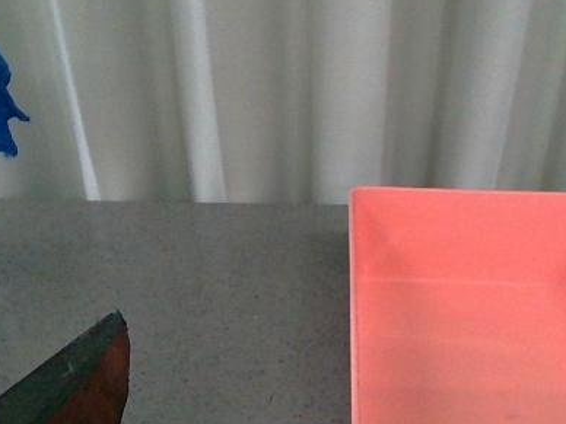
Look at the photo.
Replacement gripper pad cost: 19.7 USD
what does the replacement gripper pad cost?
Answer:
19.7 USD
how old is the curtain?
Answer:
Can't tell from the photo.
Please compare the point at (174,149) and the point at (80,26) and say which is nearer to the camera.
Answer:
point at (80,26)
I want to know how far the point at (218,67) is from the camera. Answer in millimetres.
Answer:
653
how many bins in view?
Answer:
One.
Need depth of the pale pleated curtain at (280,21) from the camera. Answer in millimetres.
Answer:
658
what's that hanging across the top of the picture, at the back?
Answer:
It's a pale curtain with vertical folds.
